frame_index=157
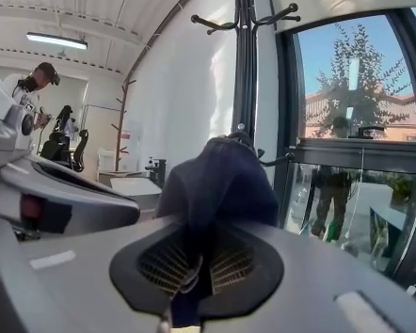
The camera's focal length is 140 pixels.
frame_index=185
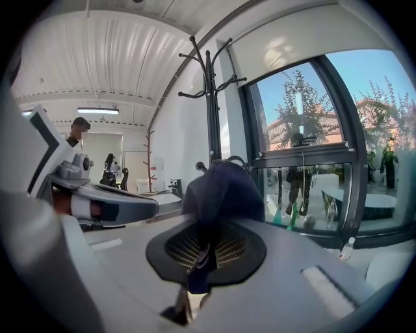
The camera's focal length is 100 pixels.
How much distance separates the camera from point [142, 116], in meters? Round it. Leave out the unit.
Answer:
2.64
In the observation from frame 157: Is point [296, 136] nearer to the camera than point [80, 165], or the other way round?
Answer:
point [296, 136]
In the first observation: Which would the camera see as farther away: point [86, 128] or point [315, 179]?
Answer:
point [86, 128]
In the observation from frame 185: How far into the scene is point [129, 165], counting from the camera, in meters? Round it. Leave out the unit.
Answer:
2.67
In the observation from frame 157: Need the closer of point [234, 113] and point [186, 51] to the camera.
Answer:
point [234, 113]
